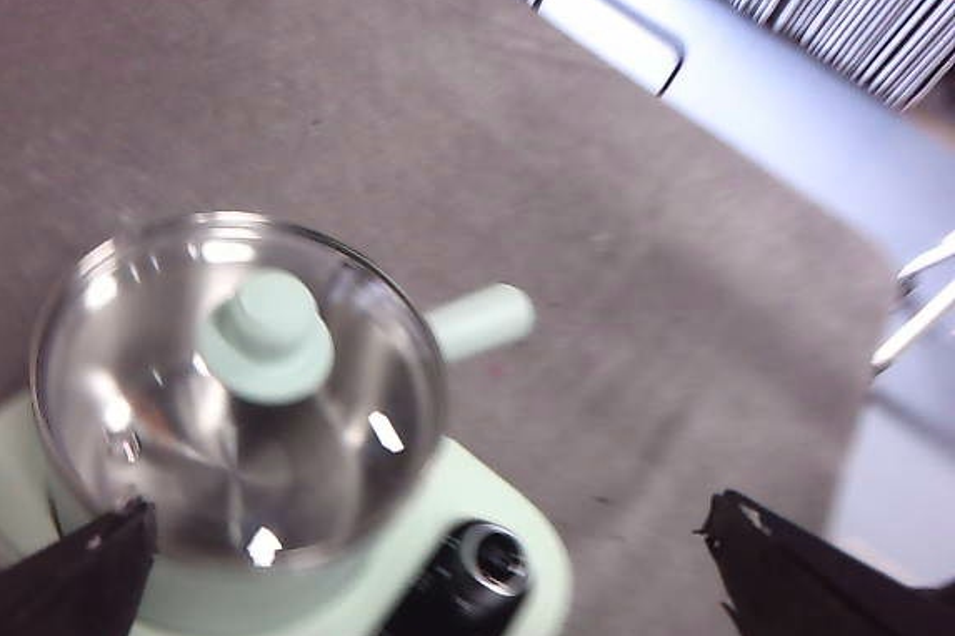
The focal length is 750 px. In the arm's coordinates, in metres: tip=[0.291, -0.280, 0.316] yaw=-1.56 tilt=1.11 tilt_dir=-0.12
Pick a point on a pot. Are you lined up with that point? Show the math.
Pot: pixel (174, 595)
Going straight down, the gripper lands: below the image
Gap right in the image ≈ -0.053 m
Gap up in the image ≈ 0.057 m
Image right, in the arm's axes = (cos(yaw), sin(yaw)) = (cos(-1.56), sin(-1.56)) = (0.011, -1.000)
Image up, in the arm's axes = (-sin(yaw), cos(yaw)) = (1.000, 0.011)
Move = gap right × image right + gap up × image up = -0.053 × (0.011, -1.000) + 0.057 × (1.000, 0.011) = (0.056, 0.054) m
Goal = tip + move = (0.291, -0.280) + (0.056, 0.054) = (0.347, -0.226) m
Distance to move = √(0.056² + 0.054²) = 0.078 m
Lined up (within 0.02 m)? 0.078 ≥ 0.02, so no
